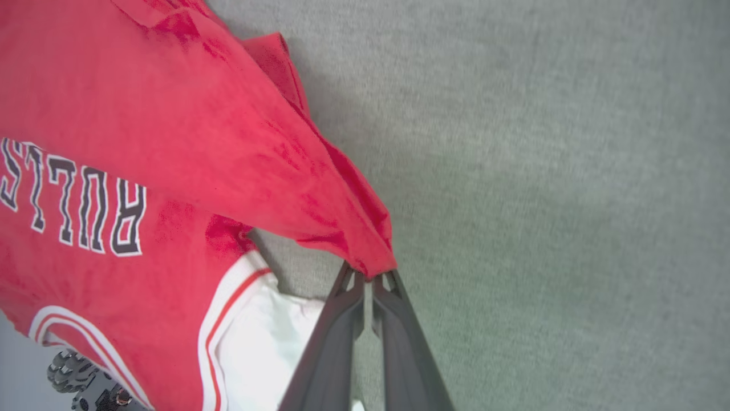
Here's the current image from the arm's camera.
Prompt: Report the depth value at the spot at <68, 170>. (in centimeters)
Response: 17.8 cm.

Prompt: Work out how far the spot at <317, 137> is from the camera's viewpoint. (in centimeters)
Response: 12.6 cm.

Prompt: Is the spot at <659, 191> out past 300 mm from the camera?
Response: Nope.

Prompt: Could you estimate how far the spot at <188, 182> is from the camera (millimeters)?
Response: 149 mm.

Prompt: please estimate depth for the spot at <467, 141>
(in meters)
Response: 0.131 m.

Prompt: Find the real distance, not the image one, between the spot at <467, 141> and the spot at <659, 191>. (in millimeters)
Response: 84 mm.

